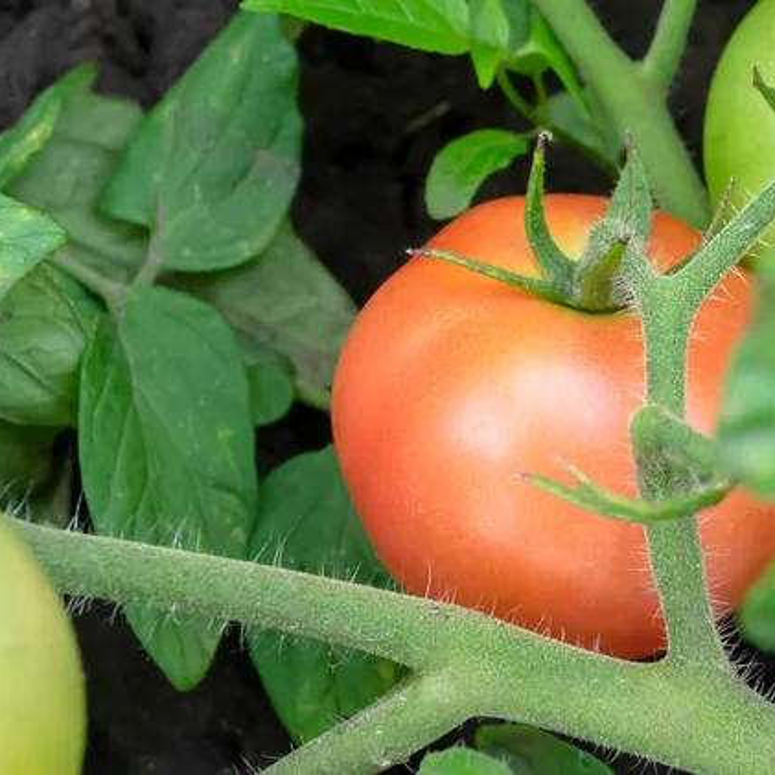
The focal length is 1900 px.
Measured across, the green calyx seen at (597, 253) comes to 37 mm.
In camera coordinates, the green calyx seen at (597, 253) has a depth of 283 mm.
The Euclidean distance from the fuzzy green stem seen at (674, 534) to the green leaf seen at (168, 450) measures 111 mm.
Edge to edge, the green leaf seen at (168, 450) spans 31 mm.
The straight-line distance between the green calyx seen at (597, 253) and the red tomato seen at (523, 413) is 26 mm.
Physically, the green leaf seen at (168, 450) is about 71 mm in length.
